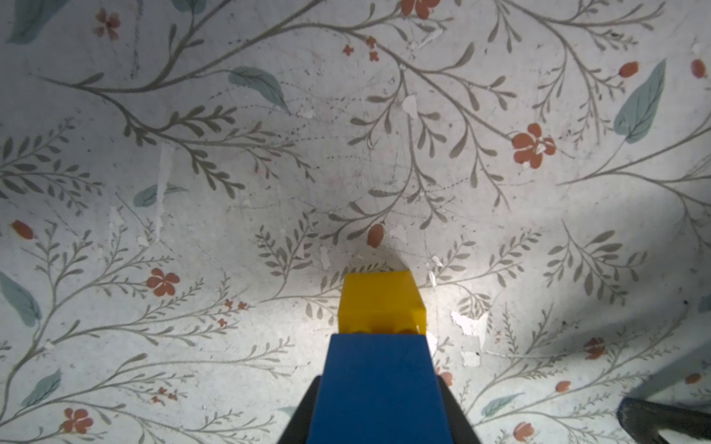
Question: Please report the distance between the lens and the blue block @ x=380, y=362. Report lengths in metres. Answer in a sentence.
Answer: From the lens, the blue block @ x=380, y=362 is about 0.083 metres away.

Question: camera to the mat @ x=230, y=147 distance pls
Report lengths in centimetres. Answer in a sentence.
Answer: The z-distance from the camera to the mat @ x=230, y=147 is 13.0 centimetres.

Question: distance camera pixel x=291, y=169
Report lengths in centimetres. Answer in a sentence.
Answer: The distance between the lens and pixel x=291, y=169 is 13.1 centimetres.

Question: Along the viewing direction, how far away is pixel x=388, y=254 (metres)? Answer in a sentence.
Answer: In camera coordinates, pixel x=388, y=254 has a depth of 0.137 metres.

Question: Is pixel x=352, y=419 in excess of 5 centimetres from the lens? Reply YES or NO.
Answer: YES

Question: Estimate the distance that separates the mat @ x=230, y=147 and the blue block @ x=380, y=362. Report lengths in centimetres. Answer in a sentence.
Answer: As the crow flies, the mat @ x=230, y=147 to the blue block @ x=380, y=362 is 10.3 centimetres.

